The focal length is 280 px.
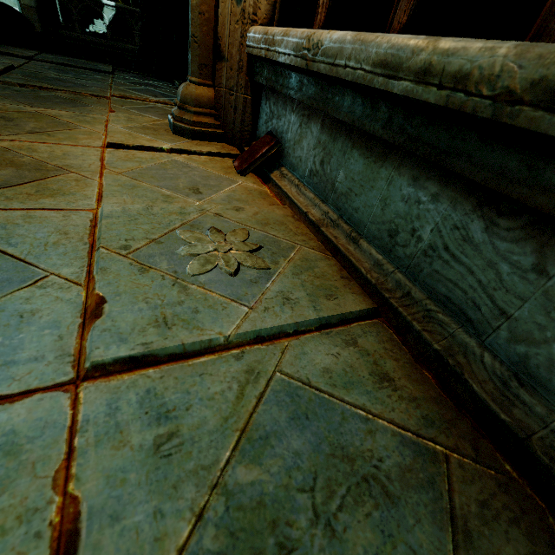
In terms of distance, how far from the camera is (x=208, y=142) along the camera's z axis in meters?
2.37

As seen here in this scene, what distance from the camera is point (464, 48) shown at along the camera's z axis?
0.73 m

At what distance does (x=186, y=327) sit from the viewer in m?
0.82

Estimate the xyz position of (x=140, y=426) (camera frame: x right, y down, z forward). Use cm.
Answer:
(-31, 34, 63)

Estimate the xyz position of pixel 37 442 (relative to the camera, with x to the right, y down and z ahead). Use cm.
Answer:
(-49, 34, 57)

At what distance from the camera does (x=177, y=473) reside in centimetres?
58

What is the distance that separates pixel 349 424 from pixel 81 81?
15.7ft

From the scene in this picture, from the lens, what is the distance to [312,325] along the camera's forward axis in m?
0.95

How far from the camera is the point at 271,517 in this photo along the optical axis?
1.81ft

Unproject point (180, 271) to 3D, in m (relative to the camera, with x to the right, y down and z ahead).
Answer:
(-0.35, -0.02, 1.00)

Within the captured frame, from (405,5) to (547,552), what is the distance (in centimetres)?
163

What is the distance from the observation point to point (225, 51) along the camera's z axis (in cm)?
207

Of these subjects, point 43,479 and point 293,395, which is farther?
point 293,395

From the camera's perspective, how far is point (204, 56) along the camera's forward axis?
2.14 meters

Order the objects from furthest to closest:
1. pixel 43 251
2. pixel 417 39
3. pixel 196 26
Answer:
pixel 196 26
pixel 43 251
pixel 417 39

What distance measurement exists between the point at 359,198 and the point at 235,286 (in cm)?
76

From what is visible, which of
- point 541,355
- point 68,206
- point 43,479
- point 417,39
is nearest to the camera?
point 43,479

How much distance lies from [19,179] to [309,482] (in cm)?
179

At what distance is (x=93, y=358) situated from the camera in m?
0.69

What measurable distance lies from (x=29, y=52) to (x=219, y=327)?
237 inches

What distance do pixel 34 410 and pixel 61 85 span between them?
3.95m

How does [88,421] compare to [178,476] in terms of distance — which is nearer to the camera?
[178,476]

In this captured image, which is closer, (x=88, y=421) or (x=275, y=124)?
(x=88, y=421)
